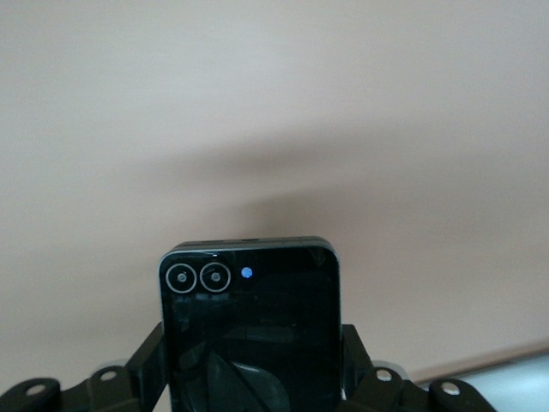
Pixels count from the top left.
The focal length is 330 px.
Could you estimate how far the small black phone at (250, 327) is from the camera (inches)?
approximately 5.9in
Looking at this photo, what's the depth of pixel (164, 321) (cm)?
approximately 14.6cm
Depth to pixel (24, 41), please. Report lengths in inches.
approximately 9.6in
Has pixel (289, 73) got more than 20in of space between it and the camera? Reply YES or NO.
NO
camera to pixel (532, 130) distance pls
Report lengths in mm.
approximately 305mm
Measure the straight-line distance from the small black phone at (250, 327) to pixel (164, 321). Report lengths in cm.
approximately 3.8cm
